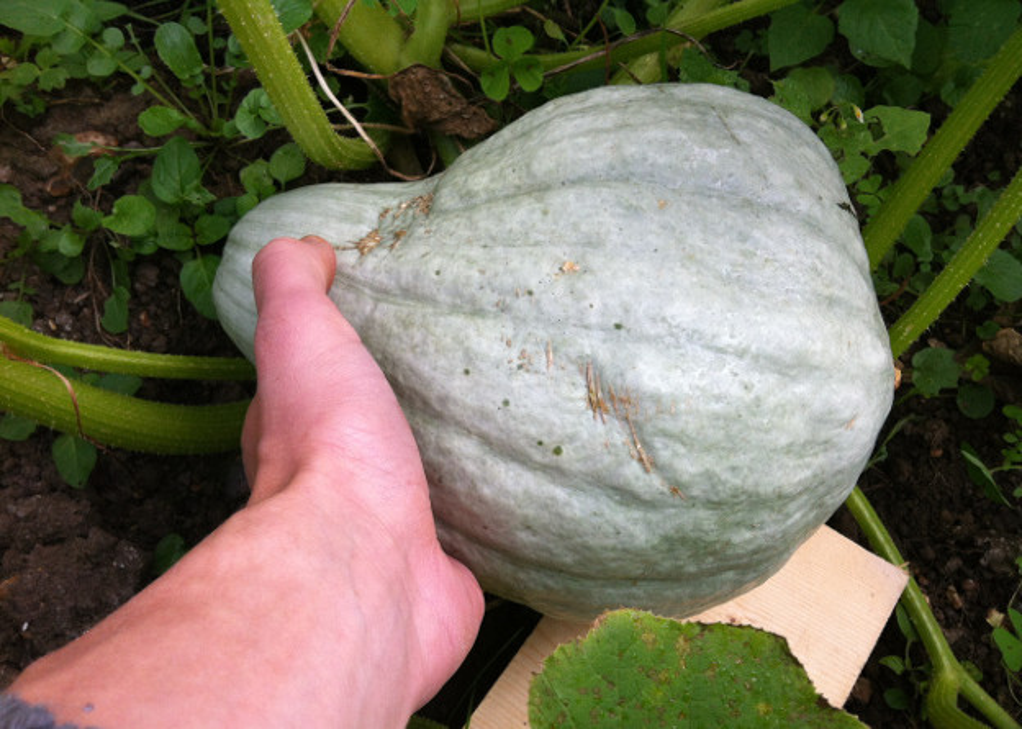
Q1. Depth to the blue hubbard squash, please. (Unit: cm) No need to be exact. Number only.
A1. 61

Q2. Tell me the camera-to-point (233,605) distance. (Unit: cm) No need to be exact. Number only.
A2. 49

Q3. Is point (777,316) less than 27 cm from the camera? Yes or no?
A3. No.

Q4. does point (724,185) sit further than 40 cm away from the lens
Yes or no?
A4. Yes.

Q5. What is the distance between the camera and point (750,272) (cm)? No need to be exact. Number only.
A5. 62

